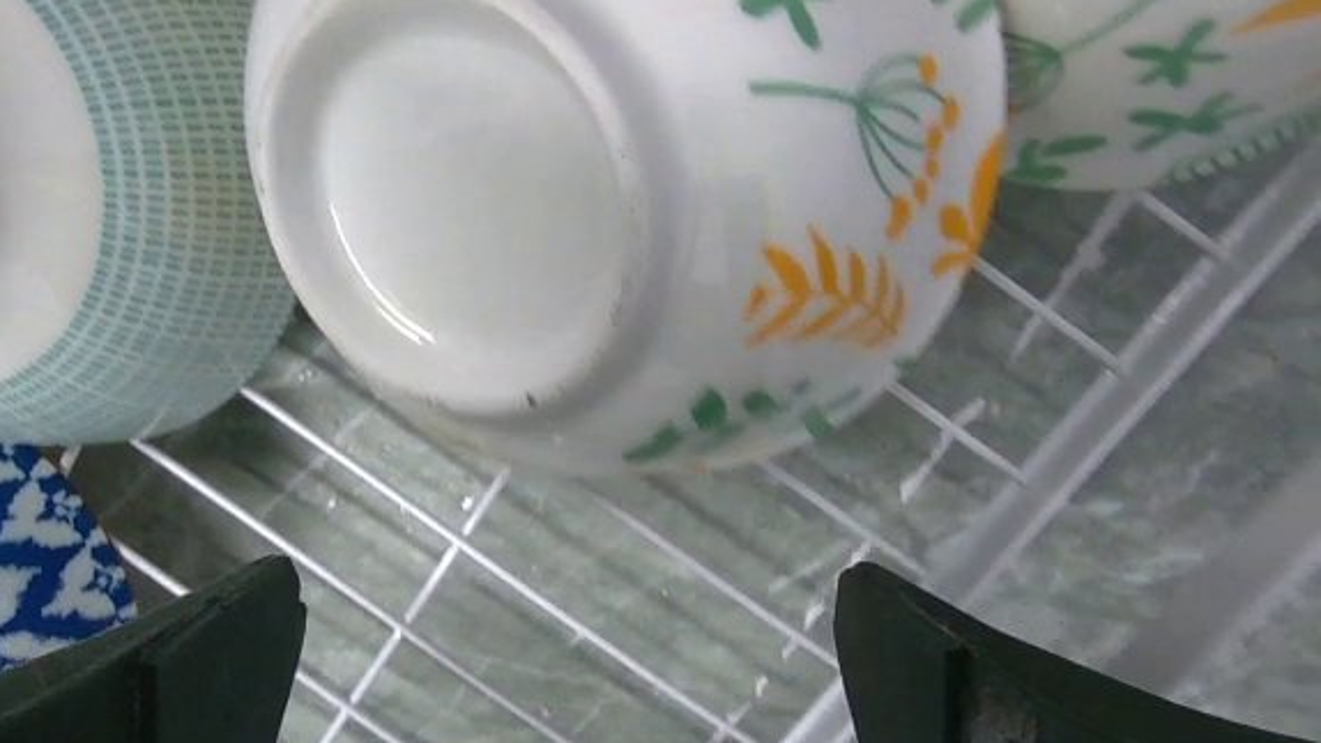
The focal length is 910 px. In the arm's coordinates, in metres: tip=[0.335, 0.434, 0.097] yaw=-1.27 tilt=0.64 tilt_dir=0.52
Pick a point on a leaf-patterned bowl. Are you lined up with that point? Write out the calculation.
Leaf-patterned bowl: at (1165, 42)
Spot straight below the gripper: (641, 447)
Error right in the picture: about 0.078 m
Error up in the picture: about 0.079 m
Picture right, in the arm's axes = (cos(yaw), sin(yaw)) = (cos(-1.27), sin(-1.27)) = (0.296, -0.955)
Picture up, in the arm's axes = (-sin(yaw), cos(yaw)) = (0.955, 0.296)
Move = error right * picture right + error up * picture up = 0.078 * (0.296, -0.955) + 0.079 * (0.955, 0.296) = (0.099, -0.051) m
Goal = tip + move = (0.335, 0.434) + (0.099, -0.051) = (0.434, 0.383) m
Distance to move = sqrt(0.099^2 + (-0.051)^2) = 0.111 m
Lined up (within 0.02 m)? 0.111 >= 0.02, so no
